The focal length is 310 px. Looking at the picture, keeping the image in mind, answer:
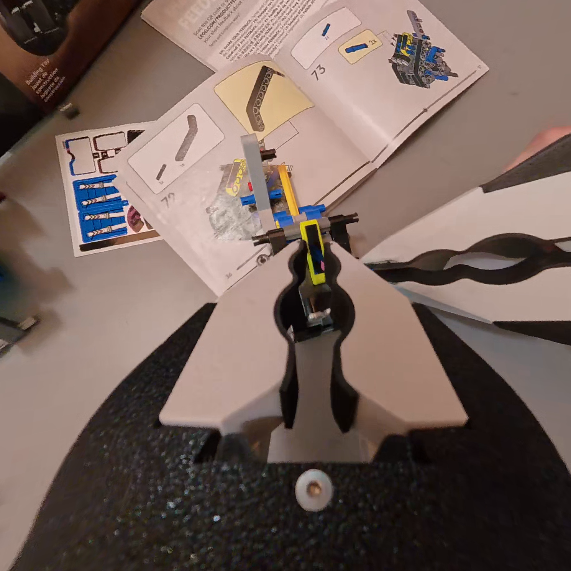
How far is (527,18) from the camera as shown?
0.742 ft

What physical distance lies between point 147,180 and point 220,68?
0.309 feet

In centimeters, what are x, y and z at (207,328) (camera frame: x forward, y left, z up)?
(9.0, 2.1, -1.2)

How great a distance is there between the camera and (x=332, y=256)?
0.122 meters

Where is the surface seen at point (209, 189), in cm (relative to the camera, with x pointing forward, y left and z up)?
(19.4, 4.5, 5.9)

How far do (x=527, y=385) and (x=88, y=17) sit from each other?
13.94 inches

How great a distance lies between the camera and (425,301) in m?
0.144

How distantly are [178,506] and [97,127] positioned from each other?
23.0 centimetres

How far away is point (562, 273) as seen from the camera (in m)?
0.114

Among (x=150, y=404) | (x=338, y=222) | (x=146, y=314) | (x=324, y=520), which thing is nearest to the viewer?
(x=324, y=520)

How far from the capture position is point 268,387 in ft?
0.237

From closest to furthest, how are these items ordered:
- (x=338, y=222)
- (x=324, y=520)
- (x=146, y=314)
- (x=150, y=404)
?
1. (x=324, y=520)
2. (x=150, y=404)
3. (x=338, y=222)
4. (x=146, y=314)

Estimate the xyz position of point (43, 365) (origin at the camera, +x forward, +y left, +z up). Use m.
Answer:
(0.186, 0.132, -0.044)

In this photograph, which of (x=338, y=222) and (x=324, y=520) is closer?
(x=324, y=520)

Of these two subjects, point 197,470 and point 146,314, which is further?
point 146,314

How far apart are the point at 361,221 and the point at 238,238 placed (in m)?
0.082

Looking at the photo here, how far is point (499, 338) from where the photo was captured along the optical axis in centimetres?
19.1

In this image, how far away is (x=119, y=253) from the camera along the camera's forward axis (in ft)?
0.643

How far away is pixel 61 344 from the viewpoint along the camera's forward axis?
0.618 ft

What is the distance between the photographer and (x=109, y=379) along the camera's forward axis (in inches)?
7.31

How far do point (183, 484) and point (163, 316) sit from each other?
14.9cm

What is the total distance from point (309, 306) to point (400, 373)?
0.265ft
